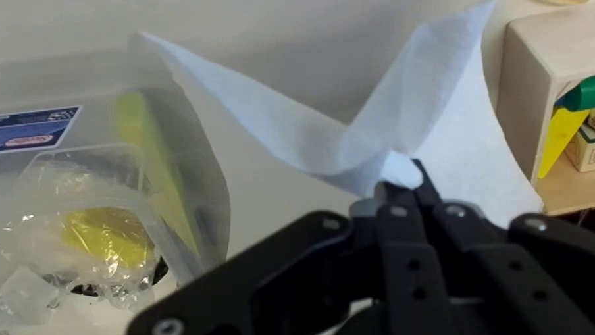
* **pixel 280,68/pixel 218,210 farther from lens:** Pixel 218,210.
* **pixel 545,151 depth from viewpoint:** 13.7 in.
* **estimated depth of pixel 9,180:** 12.9 in.
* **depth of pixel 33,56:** 11.7 in.
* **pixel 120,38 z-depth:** 11.5 in.
